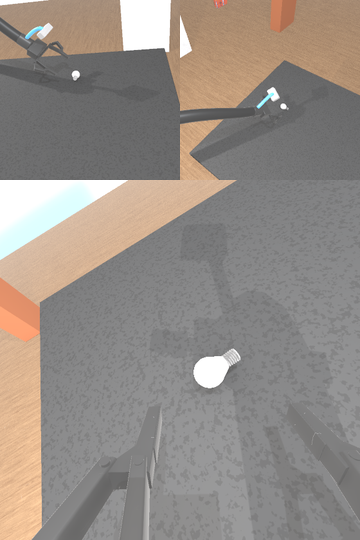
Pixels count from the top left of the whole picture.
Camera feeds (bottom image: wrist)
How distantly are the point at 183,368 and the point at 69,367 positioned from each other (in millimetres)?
171

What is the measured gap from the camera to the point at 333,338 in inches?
6.76

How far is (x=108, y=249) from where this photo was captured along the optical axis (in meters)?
2.216

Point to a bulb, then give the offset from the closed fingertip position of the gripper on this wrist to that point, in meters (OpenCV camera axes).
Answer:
(214, 368), offset (0.002, -0.027, 0.042)

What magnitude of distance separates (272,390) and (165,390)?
0.344 feet

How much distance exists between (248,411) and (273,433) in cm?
2.5

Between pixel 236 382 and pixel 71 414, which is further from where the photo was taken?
pixel 71 414

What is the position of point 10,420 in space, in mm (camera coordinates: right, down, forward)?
(-1261, 446, 1363)

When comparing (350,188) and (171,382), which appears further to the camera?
(350,188)

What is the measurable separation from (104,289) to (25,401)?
1.564 m

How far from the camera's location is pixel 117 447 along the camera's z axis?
7.28 inches

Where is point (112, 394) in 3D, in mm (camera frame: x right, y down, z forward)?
(-80, 41, 218)

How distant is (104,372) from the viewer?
0.237 metres

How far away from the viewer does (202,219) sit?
34.4 centimetres

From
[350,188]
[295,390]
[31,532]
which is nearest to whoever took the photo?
[295,390]

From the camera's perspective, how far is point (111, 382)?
22.7cm

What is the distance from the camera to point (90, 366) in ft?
0.821

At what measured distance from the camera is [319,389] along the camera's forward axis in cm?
15.6
